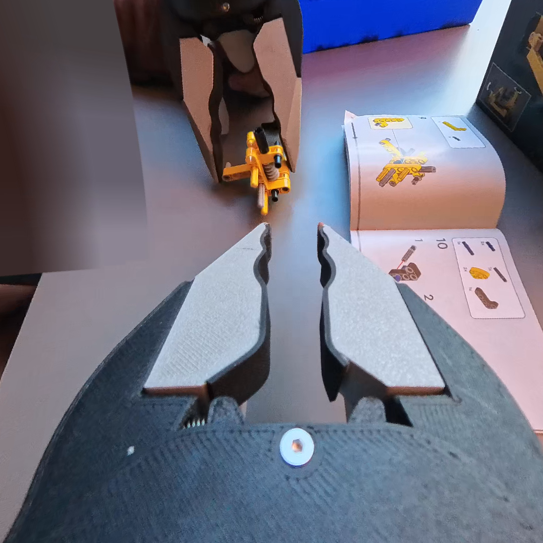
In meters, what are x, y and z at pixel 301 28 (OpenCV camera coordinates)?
(0.021, -0.168, 0.183)

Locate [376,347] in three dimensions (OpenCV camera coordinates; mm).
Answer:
(27, 19, 72)

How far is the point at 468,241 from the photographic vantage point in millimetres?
178

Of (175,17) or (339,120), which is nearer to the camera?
(175,17)

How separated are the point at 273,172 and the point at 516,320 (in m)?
0.179

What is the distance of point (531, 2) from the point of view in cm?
16.5

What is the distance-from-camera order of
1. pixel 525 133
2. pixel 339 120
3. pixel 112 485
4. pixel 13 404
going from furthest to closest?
1. pixel 339 120
2. pixel 525 133
3. pixel 13 404
4. pixel 112 485

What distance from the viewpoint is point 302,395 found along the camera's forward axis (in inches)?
6.18

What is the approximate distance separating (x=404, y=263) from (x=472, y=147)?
0.100 metres

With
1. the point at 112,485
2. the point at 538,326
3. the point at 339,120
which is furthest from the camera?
the point at 339,120

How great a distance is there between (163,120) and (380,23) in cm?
27.3

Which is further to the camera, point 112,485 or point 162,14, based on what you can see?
point 162,14

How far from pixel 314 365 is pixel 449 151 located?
17.1 centimetres

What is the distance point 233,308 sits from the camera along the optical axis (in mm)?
86

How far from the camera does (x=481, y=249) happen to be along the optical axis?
0.570 ft

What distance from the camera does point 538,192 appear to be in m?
0.191

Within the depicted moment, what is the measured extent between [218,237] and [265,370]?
0.150 metres

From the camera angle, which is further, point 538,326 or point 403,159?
point 403,159

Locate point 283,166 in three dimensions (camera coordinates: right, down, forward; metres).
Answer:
(0.010, -0.081, 0.213)

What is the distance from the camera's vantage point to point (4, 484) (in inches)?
6.38

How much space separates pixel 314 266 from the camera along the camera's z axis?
192 mm

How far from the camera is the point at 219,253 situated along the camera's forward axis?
209mm

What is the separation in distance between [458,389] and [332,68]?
36.1 cm
